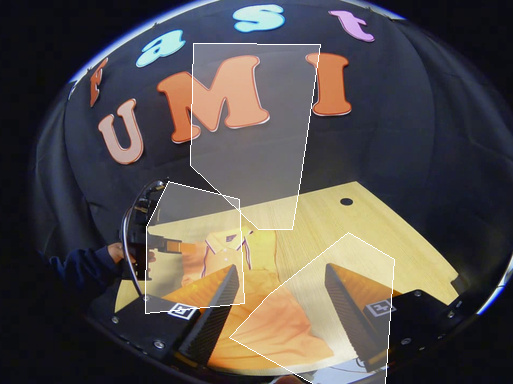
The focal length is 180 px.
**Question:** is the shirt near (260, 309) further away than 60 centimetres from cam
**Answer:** nope

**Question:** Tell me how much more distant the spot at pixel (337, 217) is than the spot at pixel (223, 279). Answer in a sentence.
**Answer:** I'd say 42.3 centimetres.

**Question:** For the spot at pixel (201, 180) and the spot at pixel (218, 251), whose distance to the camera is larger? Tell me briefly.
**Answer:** the spot at pixel (201, 180)

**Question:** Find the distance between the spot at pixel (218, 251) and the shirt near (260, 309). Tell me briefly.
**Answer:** Roughly 25.4 centimetres in a straight line.

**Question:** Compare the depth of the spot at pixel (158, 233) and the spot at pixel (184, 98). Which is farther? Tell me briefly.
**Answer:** The spot at pixel (158, 233), by depth.

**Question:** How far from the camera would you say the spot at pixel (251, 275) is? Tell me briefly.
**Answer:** Approximately 40.4 centimetres.

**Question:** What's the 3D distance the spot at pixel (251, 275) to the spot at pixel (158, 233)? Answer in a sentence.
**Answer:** I get 51.2 centimetres.

